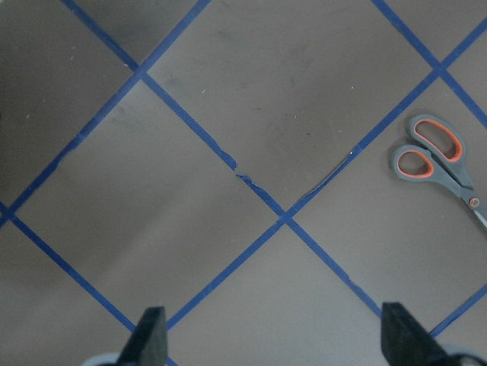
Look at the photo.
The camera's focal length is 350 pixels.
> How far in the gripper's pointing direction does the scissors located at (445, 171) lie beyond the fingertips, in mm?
245
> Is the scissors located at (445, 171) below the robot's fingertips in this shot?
no
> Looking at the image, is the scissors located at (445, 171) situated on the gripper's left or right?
right
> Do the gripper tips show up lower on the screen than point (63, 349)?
no
